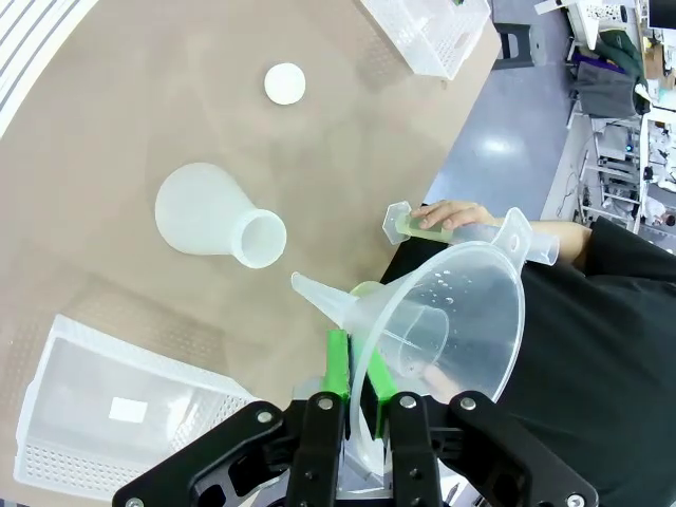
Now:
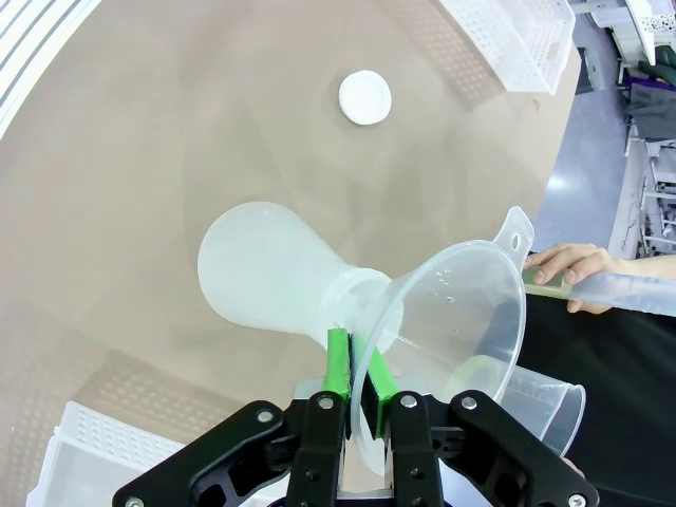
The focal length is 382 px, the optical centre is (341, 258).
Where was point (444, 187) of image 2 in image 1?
[348, 153]
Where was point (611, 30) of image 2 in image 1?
[566, 9]
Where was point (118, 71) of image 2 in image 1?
[101, 66]
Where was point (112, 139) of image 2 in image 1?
[96, 118]
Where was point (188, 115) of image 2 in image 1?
[151, 100]
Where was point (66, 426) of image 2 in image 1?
[59, 329]
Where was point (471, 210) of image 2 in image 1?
[372, 172]
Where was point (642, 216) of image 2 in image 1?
[581, 186]
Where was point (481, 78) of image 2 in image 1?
[390, 64]
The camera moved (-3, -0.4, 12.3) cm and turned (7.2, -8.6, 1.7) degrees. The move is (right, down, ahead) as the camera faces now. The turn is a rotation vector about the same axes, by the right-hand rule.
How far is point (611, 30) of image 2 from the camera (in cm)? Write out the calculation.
Match in image 1: (566, 9)
Lens distortion: too large to triangulate
Depth ~ 234.1 cm
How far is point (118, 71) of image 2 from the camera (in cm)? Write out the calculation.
Match in image 1: (101, 66)
Lens distortion: too large to triangulate
Depth ~ 23.7 cm
